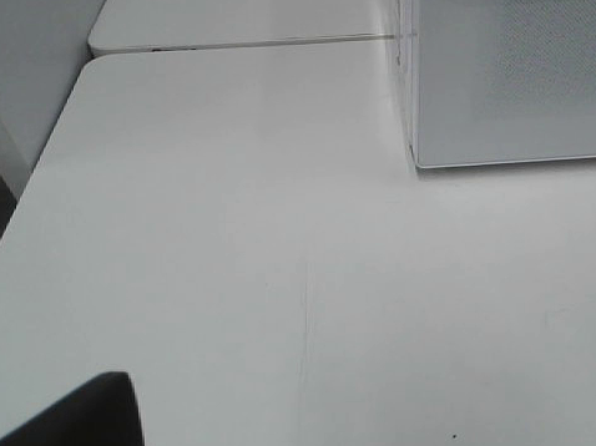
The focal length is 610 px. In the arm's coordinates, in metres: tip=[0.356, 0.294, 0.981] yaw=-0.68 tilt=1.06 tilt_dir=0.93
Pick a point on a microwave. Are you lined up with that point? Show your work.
Microwave: at (516, 71)
Where the gripper would land if lowered vertically: below the image
Gap right in the image ≈ 0.093 m
Gap up in the image ≈ 0.346 m
Image right, in the arm's axes = (cos(yaw), sin(yaw)) = (cos(-0.68), sin(-0.68)) = (0.778, -0.629)
Image up, in the arm's axes = (-sin(yaw), cos(yaw)) = (0.629, 0.778)
Move = gap right · image right + gap up · image up = 0.093 · (0.778, -0.629) + 0.346 · (0.629, 0.778) = (0.290, 0.211) m
New position = tip + move = (0.356, 0.294) + (0.290, 0.211) = (0.646, 0.505) m
Length of the move = √(0.290² + 0.211²) = 0.359 m
Lined up (within 0.02 m)? 0.359 ≥ 0.02, so no
